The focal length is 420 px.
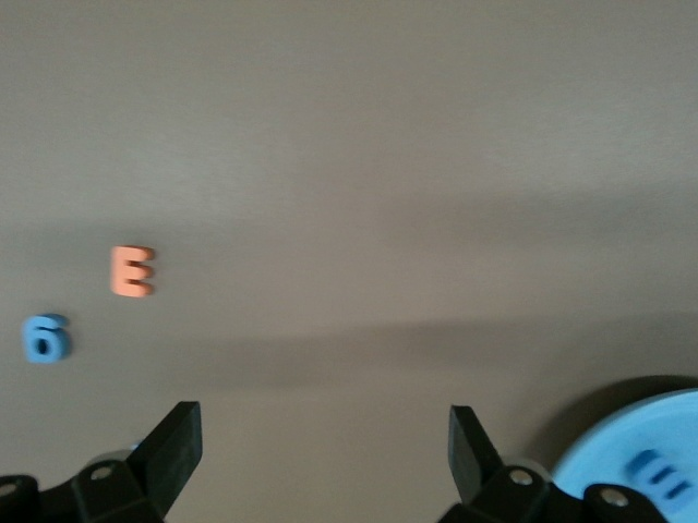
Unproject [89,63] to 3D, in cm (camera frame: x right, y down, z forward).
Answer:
(-15.9, -12.3, 25.4)

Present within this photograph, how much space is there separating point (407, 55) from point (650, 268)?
0.626 ft

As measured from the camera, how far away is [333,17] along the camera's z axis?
24.0 cm

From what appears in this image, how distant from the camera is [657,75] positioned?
23.3 cm

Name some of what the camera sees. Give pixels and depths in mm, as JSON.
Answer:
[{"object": "blue plate", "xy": [665, 436], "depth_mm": 260}]

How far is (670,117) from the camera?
0.236 meters

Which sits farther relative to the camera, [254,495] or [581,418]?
[254,495]

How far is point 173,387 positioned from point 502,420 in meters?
0.218

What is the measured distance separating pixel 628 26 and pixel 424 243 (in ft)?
0.531

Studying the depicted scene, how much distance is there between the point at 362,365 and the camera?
27.1cm

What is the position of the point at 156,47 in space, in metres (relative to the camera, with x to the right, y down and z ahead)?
(-0.117, -0.131, 0.250)

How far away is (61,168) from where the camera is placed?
26.6cm

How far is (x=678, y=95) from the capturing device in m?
0.234

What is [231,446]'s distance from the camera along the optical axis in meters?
0.287

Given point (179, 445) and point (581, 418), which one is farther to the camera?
point (581, 418)

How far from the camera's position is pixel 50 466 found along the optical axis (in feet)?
0.987

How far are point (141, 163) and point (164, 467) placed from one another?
0.661 ft
